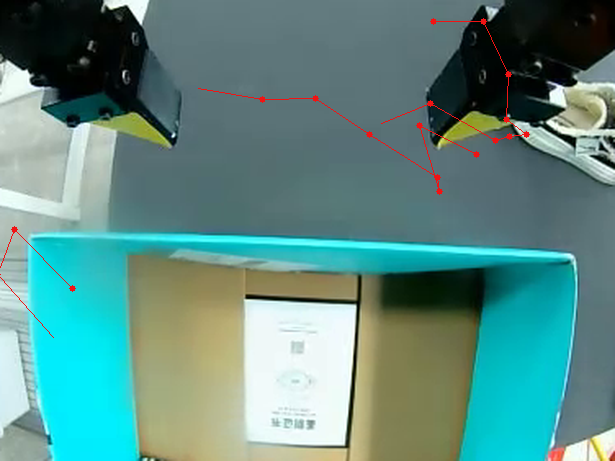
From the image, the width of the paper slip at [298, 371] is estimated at 10.9 cm.
